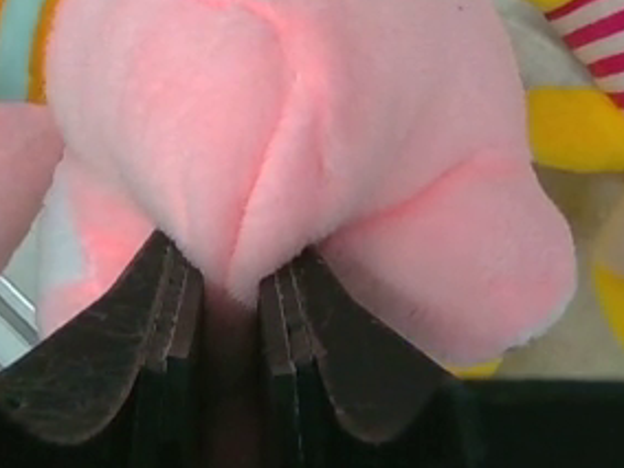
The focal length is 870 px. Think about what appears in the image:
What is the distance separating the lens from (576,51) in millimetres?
272

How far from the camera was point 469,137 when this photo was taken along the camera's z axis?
145mm

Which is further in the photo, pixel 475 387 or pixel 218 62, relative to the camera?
pixel 218 62

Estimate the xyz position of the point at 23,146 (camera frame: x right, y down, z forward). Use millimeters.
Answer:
(-56, -17, 163)

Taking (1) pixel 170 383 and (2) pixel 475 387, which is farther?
(1) pixel 170 383

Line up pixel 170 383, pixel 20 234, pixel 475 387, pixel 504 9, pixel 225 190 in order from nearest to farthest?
pixel 475 387, pixel 170 383, pixel 225 190, pixel 20 234, pixel 504 9

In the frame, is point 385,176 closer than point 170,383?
No

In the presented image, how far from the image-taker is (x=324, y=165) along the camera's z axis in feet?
0.40

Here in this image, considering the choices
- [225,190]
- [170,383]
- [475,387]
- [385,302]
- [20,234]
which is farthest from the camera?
[20,234]

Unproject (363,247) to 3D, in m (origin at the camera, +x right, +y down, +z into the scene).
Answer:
(0.008, 0.002, 0.139)

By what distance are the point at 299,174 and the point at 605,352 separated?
0.25m

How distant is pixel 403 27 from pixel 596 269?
0.17 m

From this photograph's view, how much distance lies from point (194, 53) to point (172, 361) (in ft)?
0.17

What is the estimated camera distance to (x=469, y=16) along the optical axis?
14.7cm

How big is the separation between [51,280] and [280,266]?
61mm

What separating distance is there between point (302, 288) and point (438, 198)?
0.132 ft

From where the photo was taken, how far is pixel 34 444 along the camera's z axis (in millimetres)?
42

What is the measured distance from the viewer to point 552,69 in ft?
1.06

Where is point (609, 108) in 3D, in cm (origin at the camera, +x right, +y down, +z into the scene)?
(9.0, -3.9, 26.9)

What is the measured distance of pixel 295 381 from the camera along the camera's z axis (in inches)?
3.37

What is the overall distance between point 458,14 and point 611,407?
119 millimetres

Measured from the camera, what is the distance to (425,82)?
0.14 meters

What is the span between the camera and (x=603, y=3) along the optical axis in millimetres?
254
